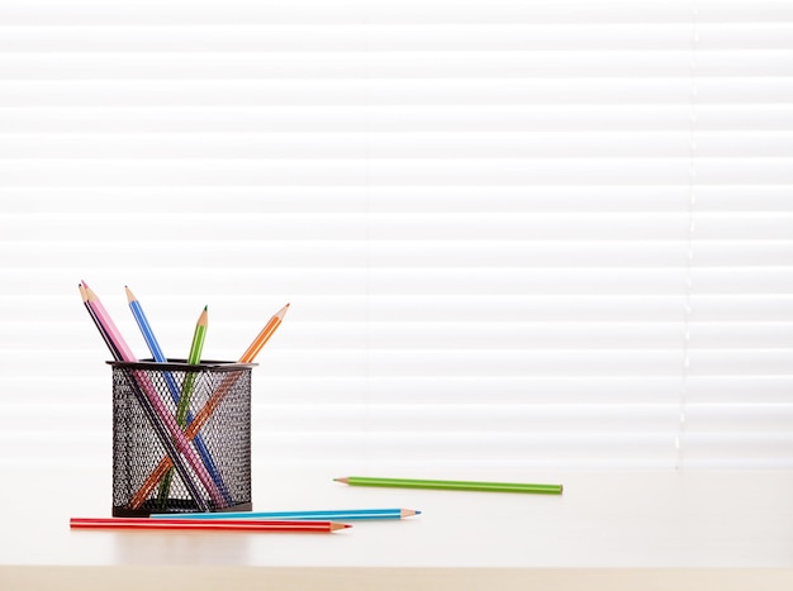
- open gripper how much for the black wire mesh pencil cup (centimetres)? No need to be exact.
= 9
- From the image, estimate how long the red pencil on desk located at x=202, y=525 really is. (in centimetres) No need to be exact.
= 17
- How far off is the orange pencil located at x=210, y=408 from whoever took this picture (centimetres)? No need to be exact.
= 109
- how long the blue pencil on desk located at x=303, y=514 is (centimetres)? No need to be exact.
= 17
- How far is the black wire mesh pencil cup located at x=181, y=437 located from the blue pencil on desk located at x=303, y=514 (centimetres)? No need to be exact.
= 9
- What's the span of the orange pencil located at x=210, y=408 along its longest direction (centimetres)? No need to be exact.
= 16
